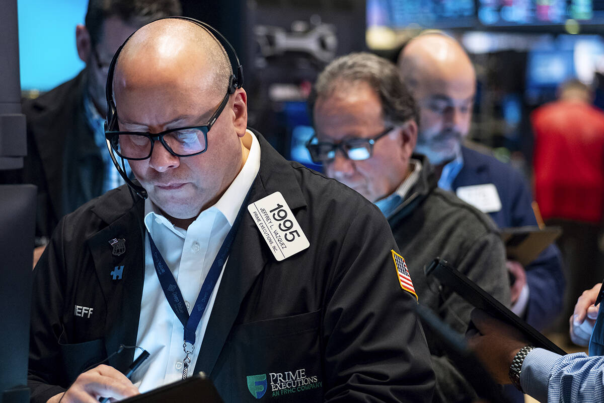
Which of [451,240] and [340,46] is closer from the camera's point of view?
[451,240]

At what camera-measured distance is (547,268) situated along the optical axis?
2.81 metres

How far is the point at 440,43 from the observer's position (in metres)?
3.16

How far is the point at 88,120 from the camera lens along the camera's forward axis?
260 cm

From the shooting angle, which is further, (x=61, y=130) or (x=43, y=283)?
(x=61, y=130)

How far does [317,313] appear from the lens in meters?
1.52

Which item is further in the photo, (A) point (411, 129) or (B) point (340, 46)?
(B) point (340, 46)

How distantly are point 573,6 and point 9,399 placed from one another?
21.4ft

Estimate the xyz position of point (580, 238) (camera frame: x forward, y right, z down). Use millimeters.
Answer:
(6129, 2592, 340)

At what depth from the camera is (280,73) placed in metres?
5.61

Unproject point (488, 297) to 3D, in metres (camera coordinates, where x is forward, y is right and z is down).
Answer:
(1.59, 0.45, 0.23)

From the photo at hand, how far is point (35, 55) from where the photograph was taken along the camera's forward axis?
112 inches

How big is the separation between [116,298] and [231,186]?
41 centimetres

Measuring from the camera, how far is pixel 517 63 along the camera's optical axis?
788cm

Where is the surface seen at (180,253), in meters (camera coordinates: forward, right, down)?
(1.66, -0.31, 0.13)

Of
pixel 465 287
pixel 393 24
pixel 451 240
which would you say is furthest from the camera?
pixel 393 24

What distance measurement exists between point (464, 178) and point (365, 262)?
5.44 feet

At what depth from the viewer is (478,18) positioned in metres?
6.53

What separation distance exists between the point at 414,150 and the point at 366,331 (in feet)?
4.85

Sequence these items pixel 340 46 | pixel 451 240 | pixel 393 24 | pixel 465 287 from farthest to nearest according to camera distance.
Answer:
pixel 393 24 → pixel 340 46 → pixel 451 240 → pixel 465 287

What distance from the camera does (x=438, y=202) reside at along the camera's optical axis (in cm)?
233

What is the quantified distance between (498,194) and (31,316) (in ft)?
6.90

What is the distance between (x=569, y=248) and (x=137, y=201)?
5.13m
